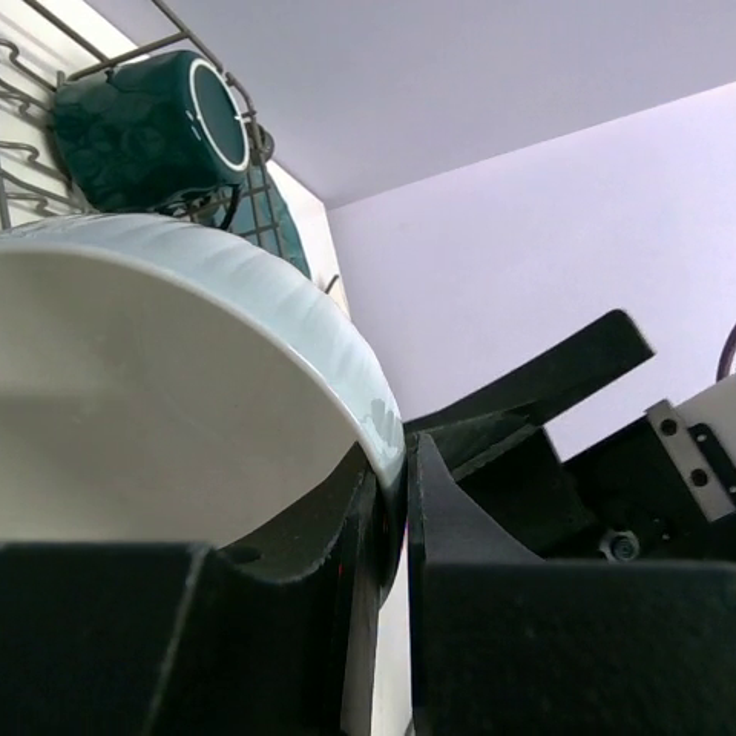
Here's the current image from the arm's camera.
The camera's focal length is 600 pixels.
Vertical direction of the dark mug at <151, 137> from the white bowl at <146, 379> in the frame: up
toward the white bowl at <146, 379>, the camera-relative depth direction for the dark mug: closer
